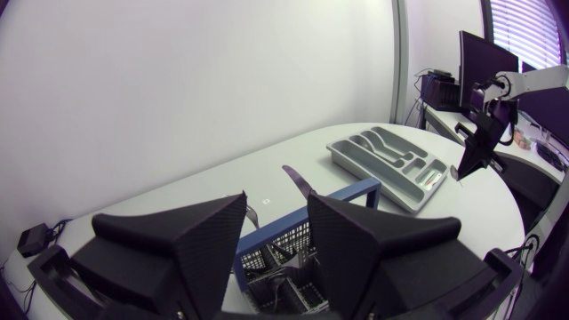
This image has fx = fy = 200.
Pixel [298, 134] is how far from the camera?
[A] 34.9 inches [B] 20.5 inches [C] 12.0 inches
A

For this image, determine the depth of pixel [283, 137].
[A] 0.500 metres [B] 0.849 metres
B

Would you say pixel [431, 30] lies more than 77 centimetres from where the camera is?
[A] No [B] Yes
B

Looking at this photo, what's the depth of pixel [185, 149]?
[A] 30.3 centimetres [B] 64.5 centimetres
B

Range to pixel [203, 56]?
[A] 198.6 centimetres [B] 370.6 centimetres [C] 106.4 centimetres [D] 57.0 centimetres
D

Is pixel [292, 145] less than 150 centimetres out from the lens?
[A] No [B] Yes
B

